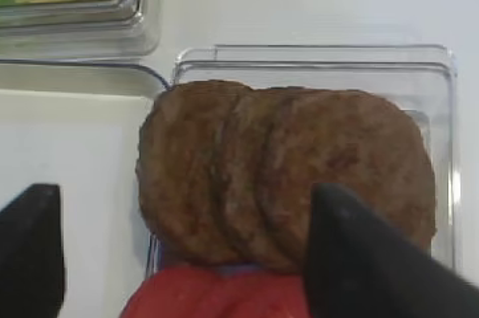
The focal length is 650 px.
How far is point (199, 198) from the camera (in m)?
0.300
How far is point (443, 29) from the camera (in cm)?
35.2
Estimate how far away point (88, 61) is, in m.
0.394
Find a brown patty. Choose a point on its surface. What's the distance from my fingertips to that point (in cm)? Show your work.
Where the fingertips would meet: at (184, 231), depth ≈ 12.2 cm
Brown patty: at (346, 138), depth ≈ 30.5 cm
Ahead = object depth - fingertip depth = 30.5 - 12.2 = 18.3 cm
Right of the fingertips ≈ 7.6 cm
Down from the fingertips ≈ -0.7 cm
Distance = √(ahead² + right² + down²) = √(18.3² + 7.6² + (-0.7)²) = 19.8 cm
